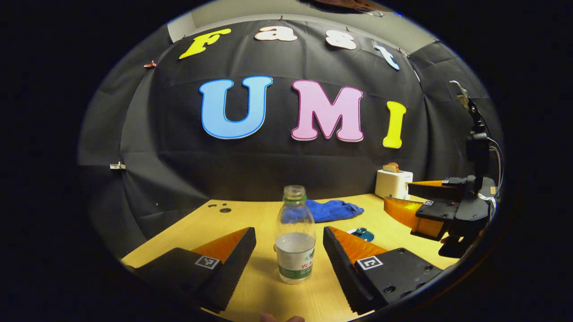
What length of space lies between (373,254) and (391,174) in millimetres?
677

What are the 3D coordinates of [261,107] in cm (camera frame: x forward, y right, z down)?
(54.3, -10.4, -26.5)

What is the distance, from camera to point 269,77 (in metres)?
0.524

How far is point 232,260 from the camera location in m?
0.076

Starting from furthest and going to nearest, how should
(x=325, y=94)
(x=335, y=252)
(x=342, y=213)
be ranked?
1. (x=325, y=94)
2. (x=342, y=213)
3. (x=335, y=252)

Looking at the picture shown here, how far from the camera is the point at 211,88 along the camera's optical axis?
1.643ft

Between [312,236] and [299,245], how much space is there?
2.4 cm

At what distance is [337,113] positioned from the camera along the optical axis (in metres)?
0.578

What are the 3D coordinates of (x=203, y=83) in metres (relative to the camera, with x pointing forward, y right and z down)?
(0.490, -0.391, -0.428)

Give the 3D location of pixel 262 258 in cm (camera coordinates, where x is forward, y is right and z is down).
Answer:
(27.8, -6.2, 26.9)

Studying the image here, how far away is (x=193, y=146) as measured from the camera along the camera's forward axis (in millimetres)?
550

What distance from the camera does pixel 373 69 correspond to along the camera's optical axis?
55.2cm

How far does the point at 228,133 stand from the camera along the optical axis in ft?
1.800

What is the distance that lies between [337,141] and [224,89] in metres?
0.575

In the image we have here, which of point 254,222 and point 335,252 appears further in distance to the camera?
point 254,222

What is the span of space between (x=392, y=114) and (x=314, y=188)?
65.4cm

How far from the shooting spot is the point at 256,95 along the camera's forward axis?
1.745ft

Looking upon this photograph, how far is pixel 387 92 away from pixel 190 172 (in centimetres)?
116.8

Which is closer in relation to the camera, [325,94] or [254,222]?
[254,222]

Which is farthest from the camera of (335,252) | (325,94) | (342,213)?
(325,94)

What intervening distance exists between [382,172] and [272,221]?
0.623 m

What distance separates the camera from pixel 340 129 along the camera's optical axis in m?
0.596

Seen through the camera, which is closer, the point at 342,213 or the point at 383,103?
the point at 342,213
